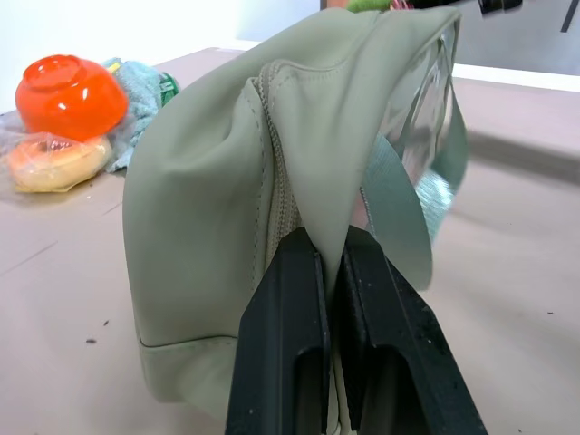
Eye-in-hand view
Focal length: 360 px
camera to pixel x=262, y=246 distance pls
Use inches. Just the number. 3.9
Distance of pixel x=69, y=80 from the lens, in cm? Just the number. 34.6
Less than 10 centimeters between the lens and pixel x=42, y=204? no
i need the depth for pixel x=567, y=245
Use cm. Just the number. 25.8
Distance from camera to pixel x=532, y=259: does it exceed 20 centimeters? yes
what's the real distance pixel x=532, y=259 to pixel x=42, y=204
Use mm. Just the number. 417
